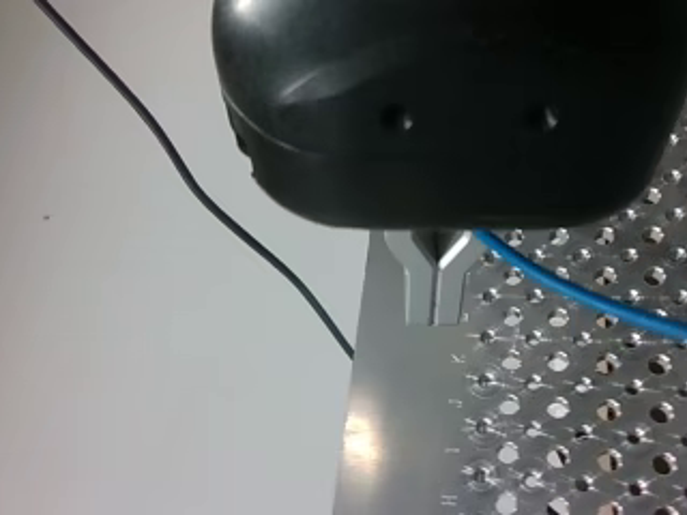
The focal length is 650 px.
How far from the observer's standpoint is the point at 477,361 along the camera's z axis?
0.938 ft

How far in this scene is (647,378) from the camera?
0.262 meters

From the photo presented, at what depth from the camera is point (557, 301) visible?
287 millimetres

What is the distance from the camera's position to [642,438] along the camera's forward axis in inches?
9.98

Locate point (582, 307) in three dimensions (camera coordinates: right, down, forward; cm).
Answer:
(10.6, 2.2, 28.2)

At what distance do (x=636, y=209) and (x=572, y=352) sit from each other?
7.5cm

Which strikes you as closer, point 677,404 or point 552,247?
point 677,404

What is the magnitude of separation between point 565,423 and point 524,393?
20 millimetres

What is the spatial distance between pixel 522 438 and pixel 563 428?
0.057 ft

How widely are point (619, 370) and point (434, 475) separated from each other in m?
0.089

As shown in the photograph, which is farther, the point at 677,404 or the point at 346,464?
the point at 346,464

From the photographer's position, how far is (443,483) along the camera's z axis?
0.880ft

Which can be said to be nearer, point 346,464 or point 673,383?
point 673,383

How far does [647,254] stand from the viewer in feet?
0.931

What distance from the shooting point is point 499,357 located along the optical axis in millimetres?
284

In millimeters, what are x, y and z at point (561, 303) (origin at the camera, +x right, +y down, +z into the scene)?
(97, 21, 286)

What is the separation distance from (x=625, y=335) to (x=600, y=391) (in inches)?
1.07

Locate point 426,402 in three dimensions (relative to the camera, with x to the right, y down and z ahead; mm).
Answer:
(36, 64, 285)

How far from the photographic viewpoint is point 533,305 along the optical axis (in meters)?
0.289

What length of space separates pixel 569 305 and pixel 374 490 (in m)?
0.117

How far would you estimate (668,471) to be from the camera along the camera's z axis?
0.812 feet
